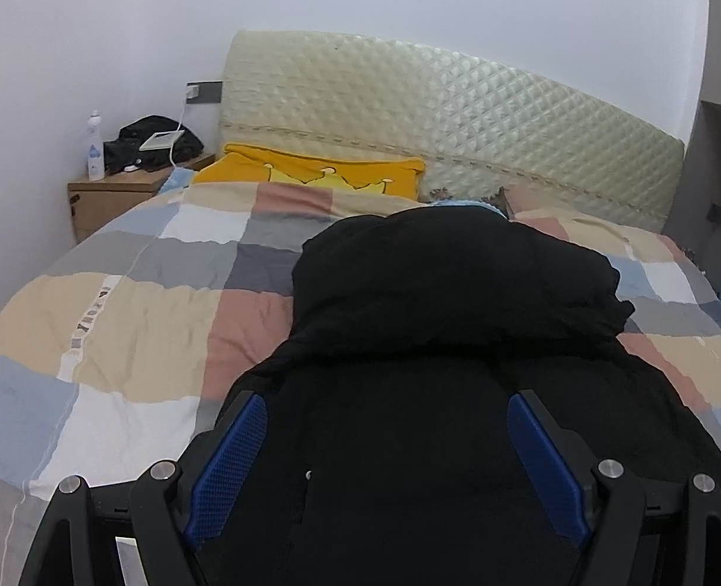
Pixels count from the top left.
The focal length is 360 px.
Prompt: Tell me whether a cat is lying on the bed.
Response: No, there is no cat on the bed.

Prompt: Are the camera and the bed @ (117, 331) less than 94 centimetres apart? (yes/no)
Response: Yes

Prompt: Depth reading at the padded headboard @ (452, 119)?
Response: 103.5 centimetres.

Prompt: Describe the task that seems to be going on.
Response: Folding a black garment

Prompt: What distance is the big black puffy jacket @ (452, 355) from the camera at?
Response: It's roughly 39.7 centimetres from the lens.

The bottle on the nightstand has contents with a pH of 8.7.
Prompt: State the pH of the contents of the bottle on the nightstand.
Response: The pH of the bottle's contents is 8.7.

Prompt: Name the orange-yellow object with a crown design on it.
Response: A pillow

